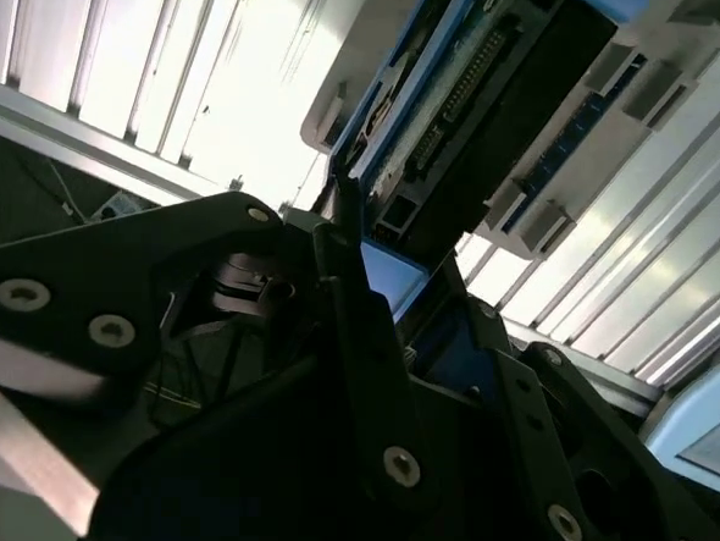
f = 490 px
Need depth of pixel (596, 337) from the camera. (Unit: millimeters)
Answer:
436 mm
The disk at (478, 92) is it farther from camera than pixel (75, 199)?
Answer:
no
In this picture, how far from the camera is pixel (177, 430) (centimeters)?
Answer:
6.4 cm
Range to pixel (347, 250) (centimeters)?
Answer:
11.0 cm
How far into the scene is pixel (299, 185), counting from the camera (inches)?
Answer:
14.1 in
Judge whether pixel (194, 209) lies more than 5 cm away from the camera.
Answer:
yes
